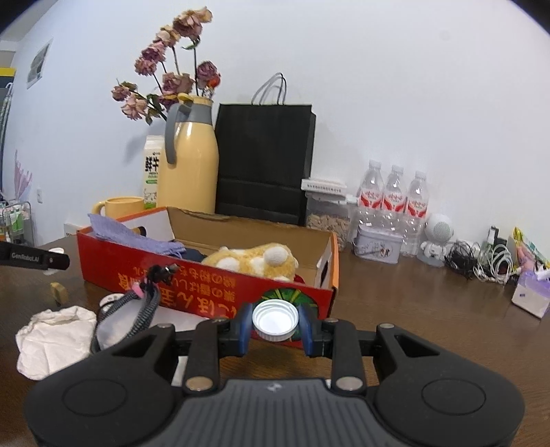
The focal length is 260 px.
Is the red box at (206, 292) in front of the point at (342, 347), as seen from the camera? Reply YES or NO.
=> NO
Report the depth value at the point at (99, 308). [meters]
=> 0.228m
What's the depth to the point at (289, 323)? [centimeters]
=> 12.4cm
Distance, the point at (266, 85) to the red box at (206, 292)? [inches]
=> 25.3in
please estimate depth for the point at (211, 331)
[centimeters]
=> 8.7cm
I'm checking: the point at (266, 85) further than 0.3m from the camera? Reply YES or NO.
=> YES
